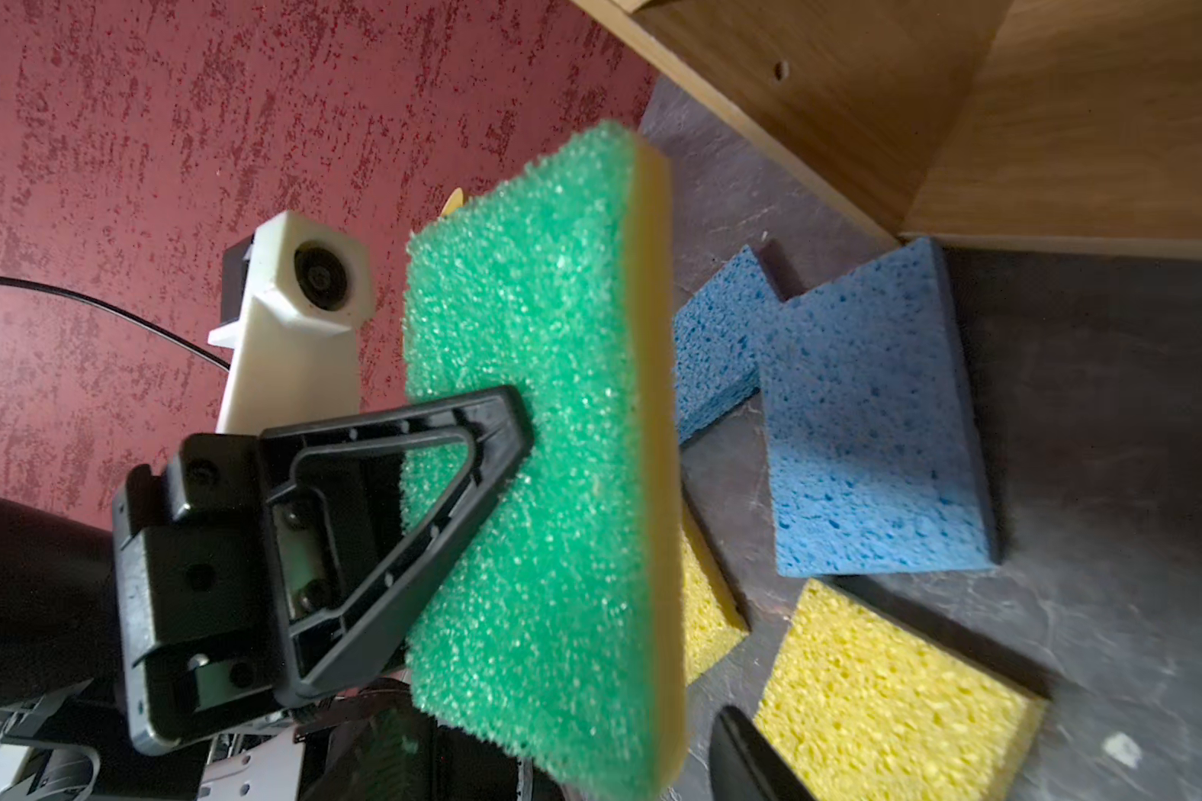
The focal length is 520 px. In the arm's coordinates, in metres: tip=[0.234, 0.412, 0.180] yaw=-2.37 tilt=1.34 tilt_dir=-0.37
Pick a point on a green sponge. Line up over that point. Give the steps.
Green sponge: pixel (544, 659)
Going straight down, the gripper lands at: (967, 774)
Offset right in the image ≈ -0.006 m
Offset up in the image ≈ 0.015 m
Image right, in the arm's axes = (cos(yaw), sin(yaw)) = (cos(-2.37), sin(-2.37)) = (-0.717, -0.697)
Image up, in the arm's axes = (-sin(yaw), cos(yaw)) = (0.697, -0.717)
Move = offset right × image right + offset up × image up = -0.006 × (-0.717, -0.697) + 0.015 × (0.697, -0.717) = (0.015, -0.007) m
Target = tip + move = (0.234, 0.412) + (0.015, -0.007) = (0.249, 0.405) m
Distance to move = √(0.015² + (-0.007)²) = 0.017 m
Already lined up (within 0.02 m)? 0.017 < 0.02, so yes
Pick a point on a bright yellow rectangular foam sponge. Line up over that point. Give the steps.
Bright yellow rectangular foam sponge: pixel (901, 732)
Going straight down, the gripper lands at: (967, 774)
Offset right in the image ≈ -0.016 m
Offset up in the image ≈ 0.013 m
Image right, in the arm's axes = (cos(yaw), sin(yaw)) = (cos(-2.37), sin(-2.37)) = (-0.717, -0.697)
Image up, in the arm's axes = (-sin(yaw), cos(yaw)) = (0.697, -0.717)
Move = offset right × image right + offset up × image up = -0.016 × (-0.717, -0.697) + 0.013 × (0.697, -0.717) = (0.021, 0.002) m
Target = tip + move = (0.234, 0.412) + (0.021, 0.002) = (0.255, 0.414) m
Distance to move = √(0.021² + 0.002²) = 0.021 m
Already lined up (within 0.02 m)? 0.021 ≥ 0.02, so no
